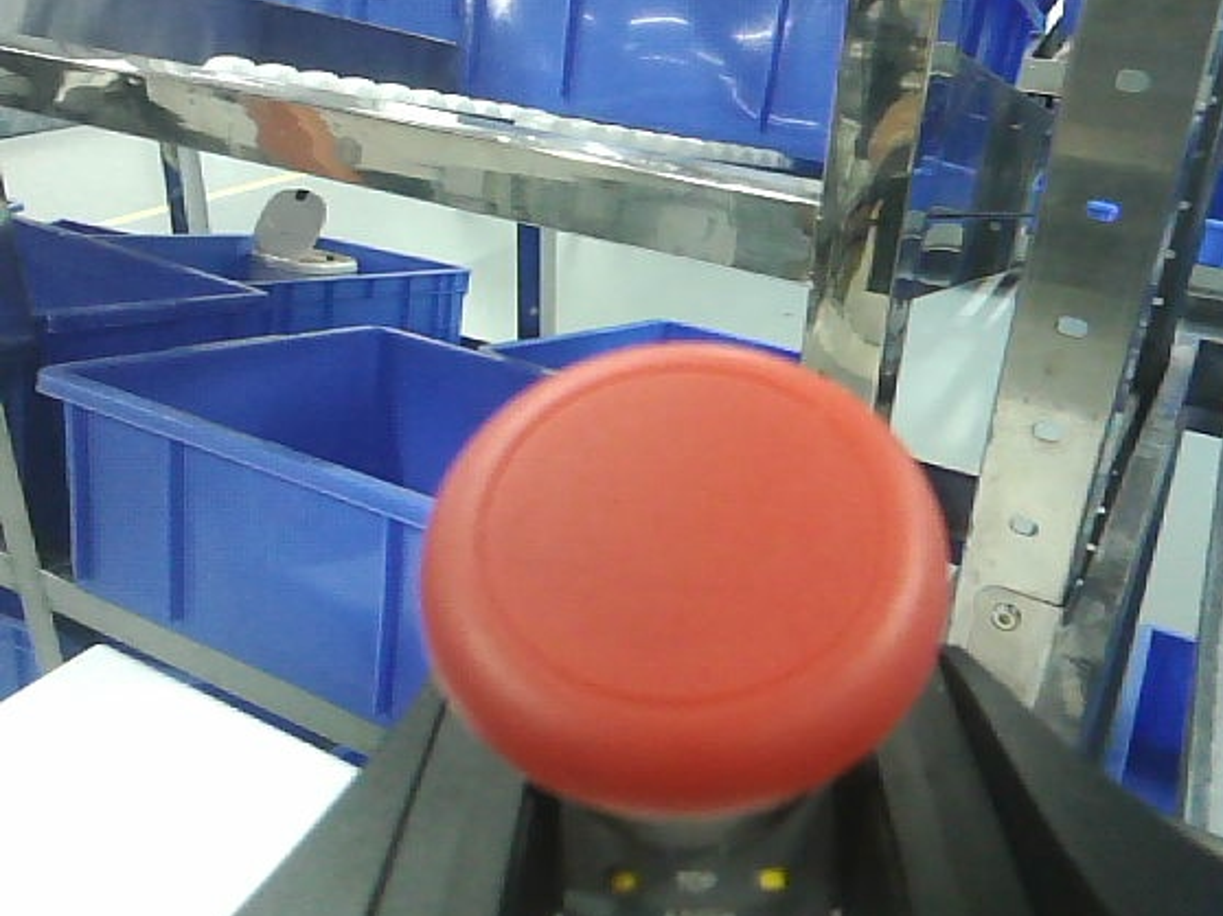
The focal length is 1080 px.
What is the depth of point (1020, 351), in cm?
45.7
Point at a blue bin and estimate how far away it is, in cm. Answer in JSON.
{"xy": [255, 478], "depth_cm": 68.0}
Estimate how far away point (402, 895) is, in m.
0.08
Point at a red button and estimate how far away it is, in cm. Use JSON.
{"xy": [689, 551], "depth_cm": 7.5}
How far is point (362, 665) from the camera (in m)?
0.69
